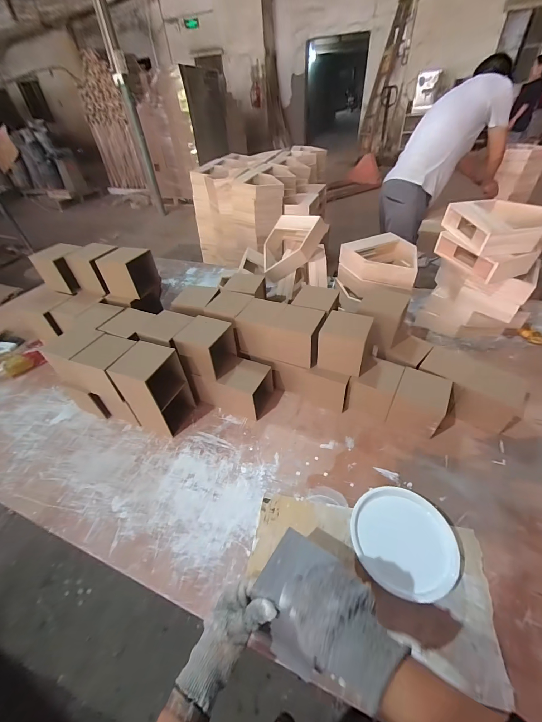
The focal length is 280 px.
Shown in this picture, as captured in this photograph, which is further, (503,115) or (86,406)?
(503,115)

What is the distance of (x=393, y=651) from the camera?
0.909 ft

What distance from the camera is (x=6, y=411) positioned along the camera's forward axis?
36.70 inches

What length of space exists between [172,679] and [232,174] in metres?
2.34

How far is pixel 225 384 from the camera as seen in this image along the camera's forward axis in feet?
2.51

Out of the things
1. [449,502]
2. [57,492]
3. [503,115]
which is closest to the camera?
[449,502]

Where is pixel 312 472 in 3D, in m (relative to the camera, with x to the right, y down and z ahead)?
(0.096, 0.257, 0.656)

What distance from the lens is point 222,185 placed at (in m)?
1.58

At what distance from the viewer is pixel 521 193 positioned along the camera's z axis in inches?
75.41

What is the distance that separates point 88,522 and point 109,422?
265mm

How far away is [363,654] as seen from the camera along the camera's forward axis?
279mm

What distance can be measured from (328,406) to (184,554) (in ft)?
1.53

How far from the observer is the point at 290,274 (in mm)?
1048

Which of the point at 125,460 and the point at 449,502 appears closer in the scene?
the point at 449,502

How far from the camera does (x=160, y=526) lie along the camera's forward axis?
598 mm

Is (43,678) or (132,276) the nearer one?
(132,276)

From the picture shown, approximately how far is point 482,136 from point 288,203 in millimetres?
1298

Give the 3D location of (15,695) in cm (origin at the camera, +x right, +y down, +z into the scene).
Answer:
(-91.4, 119.8, 101.6)

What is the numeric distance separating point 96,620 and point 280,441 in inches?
46.17

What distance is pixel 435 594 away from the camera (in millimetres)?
447

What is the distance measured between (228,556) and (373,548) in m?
0.27

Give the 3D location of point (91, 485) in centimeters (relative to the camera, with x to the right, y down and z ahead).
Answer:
(-43.0, 29.9, 68.0)

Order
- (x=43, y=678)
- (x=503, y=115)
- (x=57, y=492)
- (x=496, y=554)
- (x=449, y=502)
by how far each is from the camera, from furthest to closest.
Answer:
(x=503, y=115) > (x=43, y=678) > (x=57, y=492) > (x=449, y=502) > (x=496, y=554)
